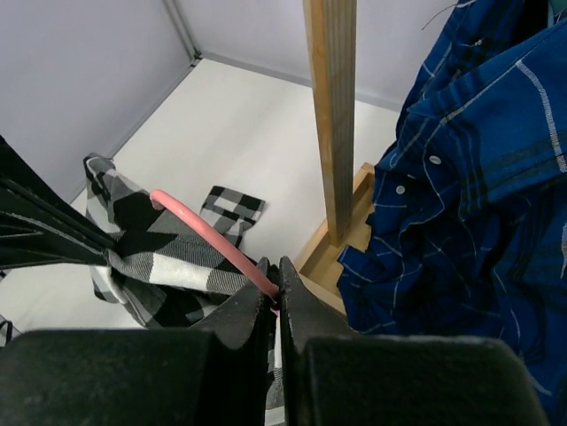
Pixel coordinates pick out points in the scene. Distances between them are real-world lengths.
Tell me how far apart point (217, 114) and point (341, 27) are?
560 millimetres

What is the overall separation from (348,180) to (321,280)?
18.0 cm

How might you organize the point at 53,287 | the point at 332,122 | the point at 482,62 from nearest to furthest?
the point at 482,62 < the point at 332,122 < the point at 53,287

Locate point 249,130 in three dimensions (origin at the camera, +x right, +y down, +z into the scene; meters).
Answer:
(-0.072, -0.181, 0.734)

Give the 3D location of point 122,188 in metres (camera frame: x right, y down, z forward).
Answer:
(-0.111, -0.019, 0.239)

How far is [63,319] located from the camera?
59.2 centimetres

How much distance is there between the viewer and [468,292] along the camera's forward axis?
0.466 metres

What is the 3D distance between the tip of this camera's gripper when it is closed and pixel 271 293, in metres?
0.045

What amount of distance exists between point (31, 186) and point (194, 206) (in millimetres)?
481

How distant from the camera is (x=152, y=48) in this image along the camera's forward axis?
0.819 meters

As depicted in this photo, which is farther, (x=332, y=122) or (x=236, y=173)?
(x=236, y=173)

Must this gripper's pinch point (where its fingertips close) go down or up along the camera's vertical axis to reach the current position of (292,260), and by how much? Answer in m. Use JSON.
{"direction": "down", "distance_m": 0.053}

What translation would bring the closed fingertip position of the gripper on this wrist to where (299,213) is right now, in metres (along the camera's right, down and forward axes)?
(0.033, -0.025, 0.468)

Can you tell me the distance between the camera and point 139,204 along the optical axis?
0.235 metres

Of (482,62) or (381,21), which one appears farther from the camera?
(381,21)

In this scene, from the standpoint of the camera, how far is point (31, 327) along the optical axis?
1.953 feet

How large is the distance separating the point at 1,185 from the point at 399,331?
0.421 meters

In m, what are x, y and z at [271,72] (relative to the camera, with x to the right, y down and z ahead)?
(-0.028, -0.337, 0.815)

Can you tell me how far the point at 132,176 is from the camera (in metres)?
0.725

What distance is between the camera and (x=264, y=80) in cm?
80.4

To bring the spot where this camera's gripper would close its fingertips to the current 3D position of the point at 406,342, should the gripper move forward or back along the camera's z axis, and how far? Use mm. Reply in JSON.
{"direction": "back", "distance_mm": 115}

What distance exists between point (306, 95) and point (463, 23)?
21.95 inches

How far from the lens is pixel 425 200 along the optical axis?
1.567 ft

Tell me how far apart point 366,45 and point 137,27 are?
0.506 metres

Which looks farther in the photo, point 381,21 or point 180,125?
point 180,125

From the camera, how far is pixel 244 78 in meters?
0.818

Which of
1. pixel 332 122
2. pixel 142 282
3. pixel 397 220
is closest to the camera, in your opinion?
pixel 142 282
